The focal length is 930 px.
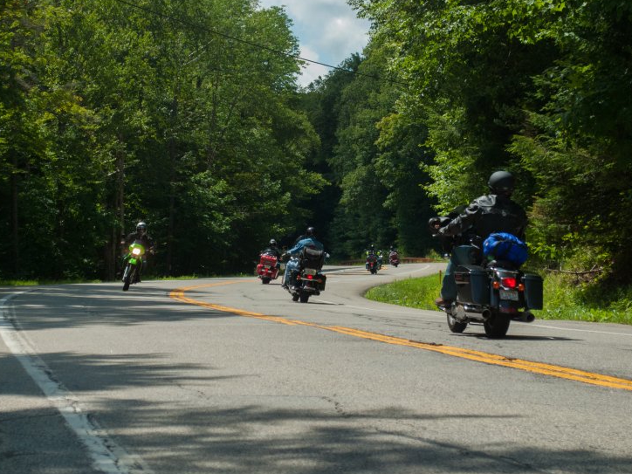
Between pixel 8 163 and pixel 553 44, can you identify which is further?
pixel 8 163

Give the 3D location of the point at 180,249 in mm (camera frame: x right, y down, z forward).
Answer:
(-8041, 724, 54982)

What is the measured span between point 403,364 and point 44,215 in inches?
1471

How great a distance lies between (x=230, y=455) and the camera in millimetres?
4867

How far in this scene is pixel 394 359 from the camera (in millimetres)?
8963

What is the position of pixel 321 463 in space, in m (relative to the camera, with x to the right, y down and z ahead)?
(0.03, 1.14, 4.71)

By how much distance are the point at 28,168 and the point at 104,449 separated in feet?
136

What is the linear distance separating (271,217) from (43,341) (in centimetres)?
5516

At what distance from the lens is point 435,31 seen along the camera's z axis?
2233cm

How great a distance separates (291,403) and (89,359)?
3.34m

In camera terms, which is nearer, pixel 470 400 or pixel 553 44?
pixel 470 400

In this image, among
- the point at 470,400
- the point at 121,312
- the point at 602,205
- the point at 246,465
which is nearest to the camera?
the point at 246,465

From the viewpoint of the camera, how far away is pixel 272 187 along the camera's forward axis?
62.8 meters

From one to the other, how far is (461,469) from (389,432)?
2.94 feet

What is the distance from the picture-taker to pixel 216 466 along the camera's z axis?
4626 mm

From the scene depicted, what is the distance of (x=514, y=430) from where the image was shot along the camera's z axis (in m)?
5.53

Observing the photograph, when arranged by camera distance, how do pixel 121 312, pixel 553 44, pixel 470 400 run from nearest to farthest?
pixel 470 400 < pixel 121 312 < pixel 553 44

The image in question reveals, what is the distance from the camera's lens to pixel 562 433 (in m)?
5.48

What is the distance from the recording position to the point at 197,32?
53.3 metres

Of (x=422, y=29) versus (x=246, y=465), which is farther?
(x=422, y=29)

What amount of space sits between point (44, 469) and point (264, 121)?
6181 cm

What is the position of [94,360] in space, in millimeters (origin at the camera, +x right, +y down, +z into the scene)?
(-2153, 1198, 9000)

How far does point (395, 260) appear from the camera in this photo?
6991cm
